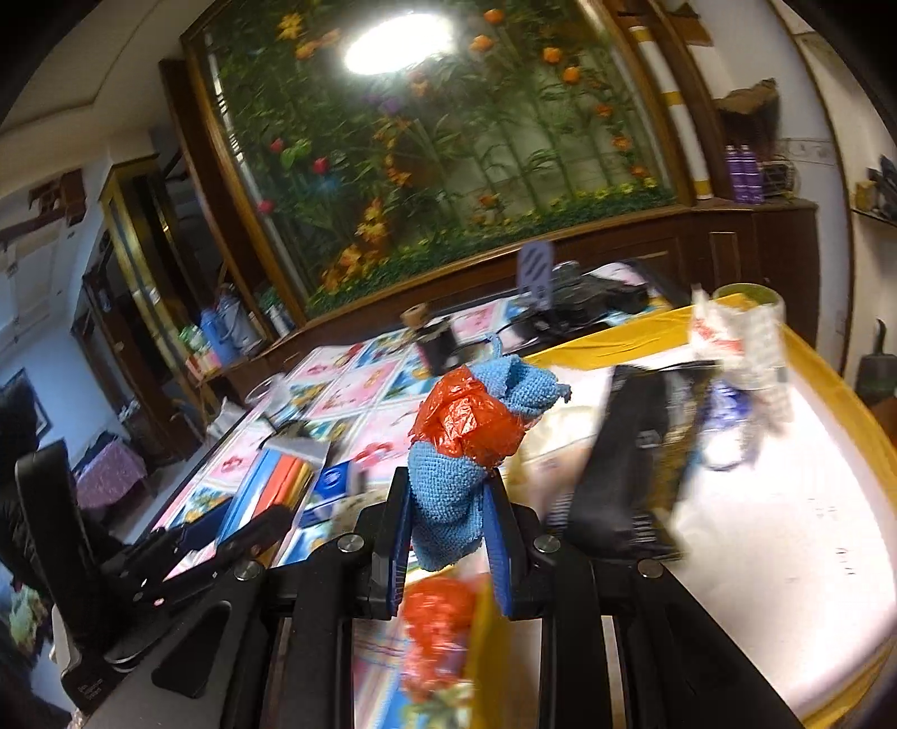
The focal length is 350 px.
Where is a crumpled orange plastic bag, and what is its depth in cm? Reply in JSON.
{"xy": [467, 426], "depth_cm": 10.8}
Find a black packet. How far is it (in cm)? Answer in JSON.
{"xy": [634, 466], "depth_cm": 12.6}
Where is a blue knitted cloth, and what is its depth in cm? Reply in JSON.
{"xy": [448, 504], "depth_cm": 10.7}
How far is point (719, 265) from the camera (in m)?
0.931
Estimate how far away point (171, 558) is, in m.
0.146
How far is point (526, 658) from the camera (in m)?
0.130
